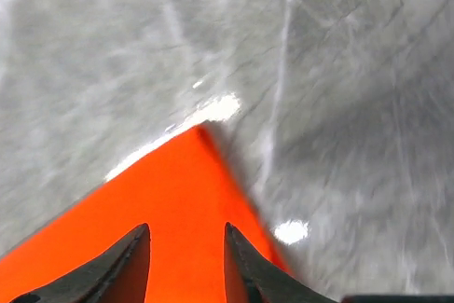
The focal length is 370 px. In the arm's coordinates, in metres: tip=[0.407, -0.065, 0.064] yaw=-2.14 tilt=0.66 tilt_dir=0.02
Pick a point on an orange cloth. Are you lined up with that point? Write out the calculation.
Orange cloth: at (182, 190)
Spot straight below the gripper: (228, 193)
Gap right in the image ≈ -0.027 m
Gap up in the image ≈ -0.002 m
Image right, in the arm's axes = (cos(yaw), sin(yaw)) = (cos(-2.14), sin(-2.14)) = (-0.539, -0.842)
Image up, in the arm's axes = (-sin(yaw), cos(yaw)) = (0.842, -0.539)
Move = gap right × image right + gap up × image up = -0.027 × (-0.539, -0.842) + (-0.002) × (0.842, -0.539) = (0.013, 0.024) m
Target = tip + move = (0.407, -0.065) + (0.013, 0.024) = (0.420, -0.041) m
Length of the move = √(0.013² + 0.024²) = 0.027 m
Lined up (within 0.02 m)? 0.027 ≥ 0.02, so no
